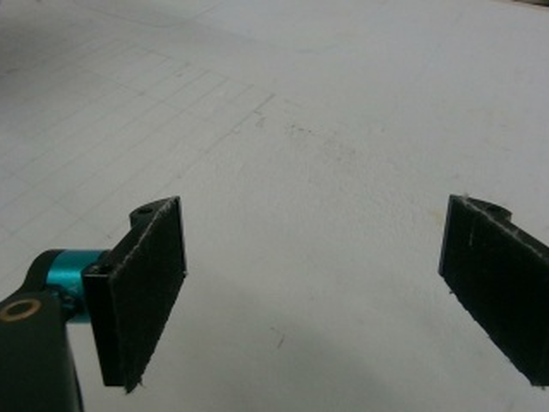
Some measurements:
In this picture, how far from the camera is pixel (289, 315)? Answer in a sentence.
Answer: Seen from the camera, pixel (289, 315) lies at a depth of 0.148m.
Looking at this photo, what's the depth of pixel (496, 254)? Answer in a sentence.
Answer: Relative to the camera, pixel (496, 254) sits at a depth of 0.079m.
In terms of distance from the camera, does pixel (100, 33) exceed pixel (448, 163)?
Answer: yep
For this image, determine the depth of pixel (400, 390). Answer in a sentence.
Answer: The distance between the lens and pixel (400, 390) is 0.130m.
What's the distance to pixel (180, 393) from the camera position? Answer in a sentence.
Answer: The camera depth at pixel (180, 393) is 0.129m.
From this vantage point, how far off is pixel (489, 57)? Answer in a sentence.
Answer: Pixel (489, 57) is at a depth of 0.288m.
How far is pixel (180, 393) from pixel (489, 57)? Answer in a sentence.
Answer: Taking depth into account, pixel (180, 393) and pixel (489, 57) are 0.313m apart.
